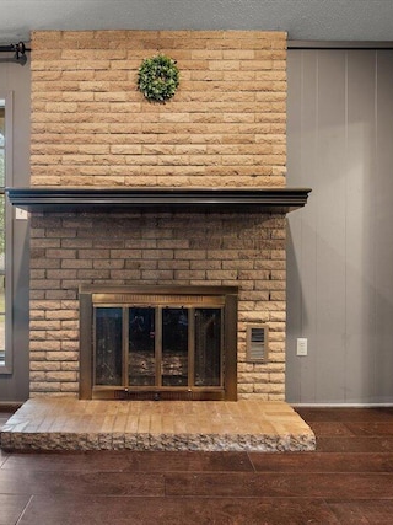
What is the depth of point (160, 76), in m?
2.682
